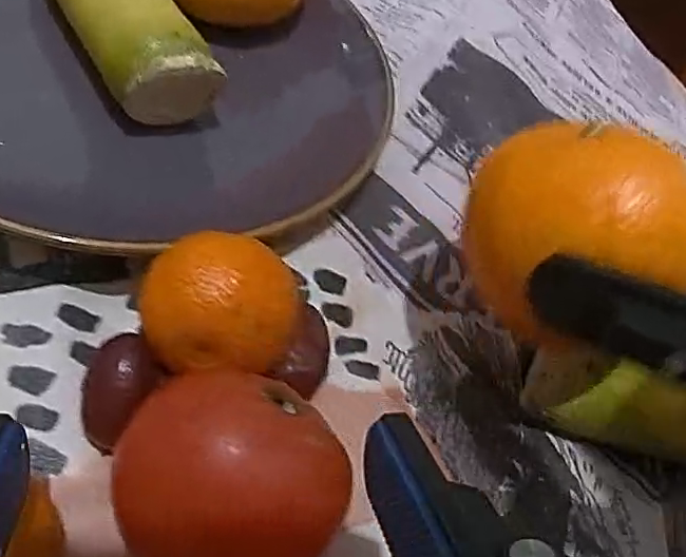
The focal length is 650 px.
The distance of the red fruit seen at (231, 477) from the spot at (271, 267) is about 2.0 inches.
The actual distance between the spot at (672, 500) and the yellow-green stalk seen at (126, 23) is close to 9.7 inches.
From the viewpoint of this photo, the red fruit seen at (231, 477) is 4.6 inches away.
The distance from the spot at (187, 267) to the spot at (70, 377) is 1.8 inches.
